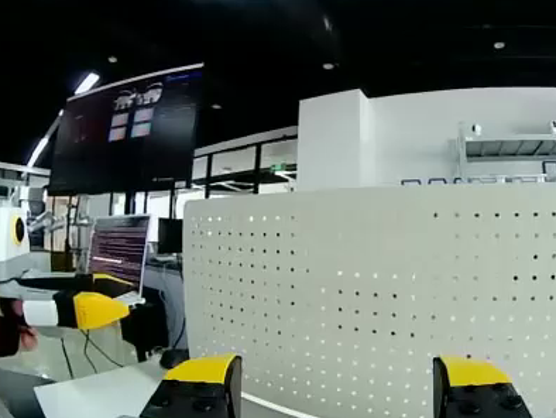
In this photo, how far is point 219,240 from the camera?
1.733ft

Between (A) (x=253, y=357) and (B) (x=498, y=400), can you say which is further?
(A) (x=253, y=357)

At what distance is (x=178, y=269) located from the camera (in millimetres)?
2634

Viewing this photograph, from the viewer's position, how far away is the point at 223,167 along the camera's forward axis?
4.801 meters

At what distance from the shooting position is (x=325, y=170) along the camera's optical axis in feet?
9.725

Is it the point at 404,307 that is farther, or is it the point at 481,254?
the point at 404,307

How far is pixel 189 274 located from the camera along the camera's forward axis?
0.576m

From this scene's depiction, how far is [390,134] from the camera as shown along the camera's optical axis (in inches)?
111.70

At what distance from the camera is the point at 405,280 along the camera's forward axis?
341mm

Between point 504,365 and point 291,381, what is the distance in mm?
322

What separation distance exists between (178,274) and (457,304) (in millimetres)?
2576

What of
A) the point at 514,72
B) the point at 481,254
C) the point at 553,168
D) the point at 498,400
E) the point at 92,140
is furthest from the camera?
the point at 514,72

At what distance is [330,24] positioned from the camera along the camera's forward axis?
233.7 cm

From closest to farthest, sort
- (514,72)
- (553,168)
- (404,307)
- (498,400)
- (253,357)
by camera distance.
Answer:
(498,400)
(404,307)
(253,357)
(553,168)
(514,72)

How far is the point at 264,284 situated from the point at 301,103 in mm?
3072

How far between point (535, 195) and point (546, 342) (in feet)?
0.615

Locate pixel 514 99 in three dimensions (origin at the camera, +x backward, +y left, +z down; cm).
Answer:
(-207.9, -221.9, -111.4)

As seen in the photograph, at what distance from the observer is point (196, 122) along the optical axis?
74.8cm

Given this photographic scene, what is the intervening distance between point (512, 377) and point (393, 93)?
3.126 m

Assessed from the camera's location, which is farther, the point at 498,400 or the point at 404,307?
the point at 404,307

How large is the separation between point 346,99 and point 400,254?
2.884 m

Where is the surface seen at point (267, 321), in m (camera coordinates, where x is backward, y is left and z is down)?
(-0.458, 0.021, 0.179)

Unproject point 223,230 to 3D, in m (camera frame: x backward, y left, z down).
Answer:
(-0.523, 0.097, 0.038)
